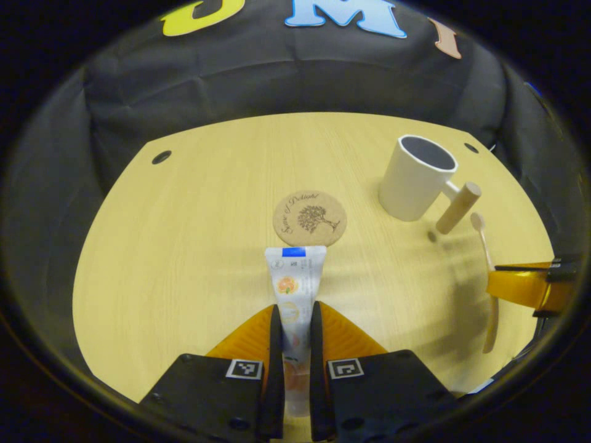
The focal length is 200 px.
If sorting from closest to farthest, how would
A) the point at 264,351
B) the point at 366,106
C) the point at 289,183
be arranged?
1. the point at 264,351
2. the point at 289,183
3. the point at 366,106

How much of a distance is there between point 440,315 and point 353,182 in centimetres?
26.3

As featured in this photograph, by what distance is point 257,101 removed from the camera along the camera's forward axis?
0.530 m

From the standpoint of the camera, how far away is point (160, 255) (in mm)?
235

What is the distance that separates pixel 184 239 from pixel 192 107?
1.856 ft

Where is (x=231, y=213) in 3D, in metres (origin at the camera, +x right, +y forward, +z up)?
(-0.093, 0.275, 0.013)

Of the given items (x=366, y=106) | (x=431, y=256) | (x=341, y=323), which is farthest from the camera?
(x=366, y=106)

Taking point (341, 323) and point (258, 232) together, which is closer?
point (341, 323)

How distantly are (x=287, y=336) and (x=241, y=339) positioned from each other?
0.109 ft

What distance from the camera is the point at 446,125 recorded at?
1.833 feet

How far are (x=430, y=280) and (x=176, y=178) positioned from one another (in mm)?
472

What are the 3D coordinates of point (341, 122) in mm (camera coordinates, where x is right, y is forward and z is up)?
(121, 445, 293)

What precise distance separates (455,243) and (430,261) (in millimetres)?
70

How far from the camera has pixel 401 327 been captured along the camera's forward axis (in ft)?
0.558

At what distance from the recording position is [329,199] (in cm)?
28.4

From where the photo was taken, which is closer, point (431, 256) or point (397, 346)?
point (397, 346)

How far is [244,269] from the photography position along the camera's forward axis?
224 mm

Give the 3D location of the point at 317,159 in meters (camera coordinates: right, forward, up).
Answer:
(0.040, 0.344, 0.129)

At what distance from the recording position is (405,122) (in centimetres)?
46.9

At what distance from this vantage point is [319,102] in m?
0.550

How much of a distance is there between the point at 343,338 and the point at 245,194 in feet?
0.860

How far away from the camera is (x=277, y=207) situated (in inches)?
10.87
